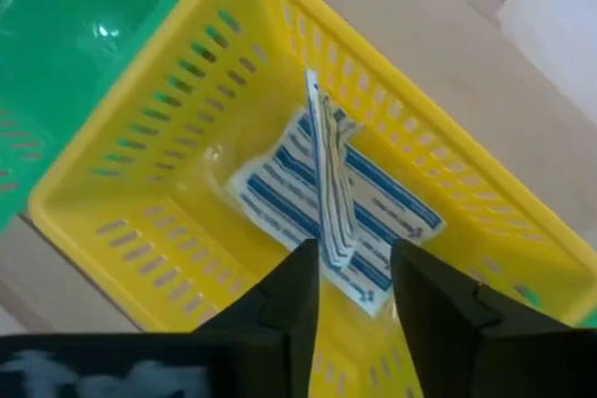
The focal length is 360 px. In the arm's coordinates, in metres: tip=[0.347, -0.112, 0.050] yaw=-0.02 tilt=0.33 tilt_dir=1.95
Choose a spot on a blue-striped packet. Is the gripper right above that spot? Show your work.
Blue-striped packet: at (333, 188)
Going straight down, the gripper lands at: (367, 233)
Gap right in the image ≈ -0.013 m
Gap up in the image ≈ 0.020 m
Image right, in the arm's axes = (cos(yaw), sin(yaw)) = (cos(-0.02), sin(-0.02)) = (1.000, -0.020)
Image up, in the arm's axes = (-sin(yaw), cos(yaw)) = (0.020, 1.000)
Move = gap right * image right + gap up * image up = -0.013 * (1.000, -0.020) + 0.020 * (0.020, 1.000) = (-0.013, 0.020) m
Target = tip + move = (0.347, -0.112) + (-0.013, 0.020) = (0.334, -0.092) m
Distance to move = sqrt((-0.013)^2 + 0.020^2) = 0.024 m
Lined up (within 0.02 m)? 0.024 >= 0.02, so no
